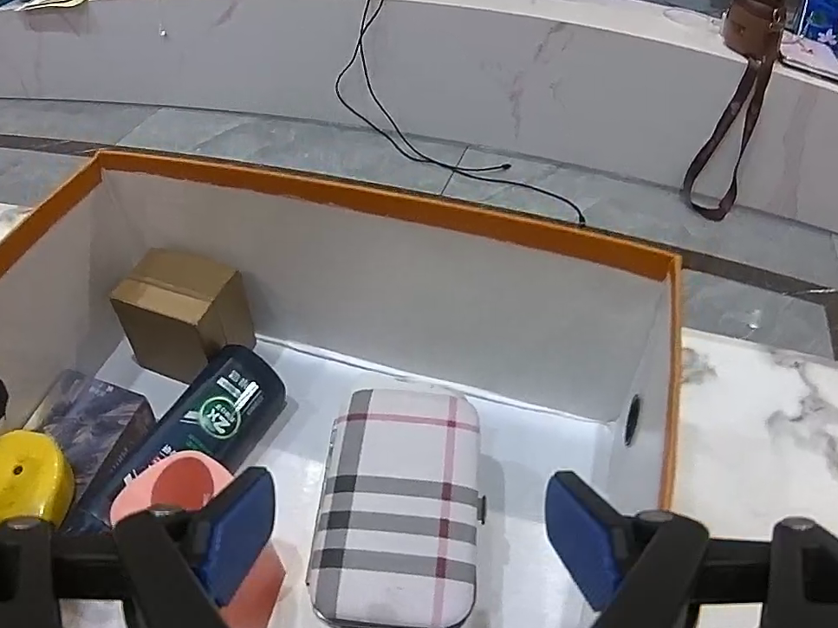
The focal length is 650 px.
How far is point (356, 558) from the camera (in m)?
0.220
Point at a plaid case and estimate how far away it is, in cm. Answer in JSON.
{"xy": [391, 563], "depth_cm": 21.9}
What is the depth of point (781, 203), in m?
1.124
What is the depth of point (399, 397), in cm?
27.3
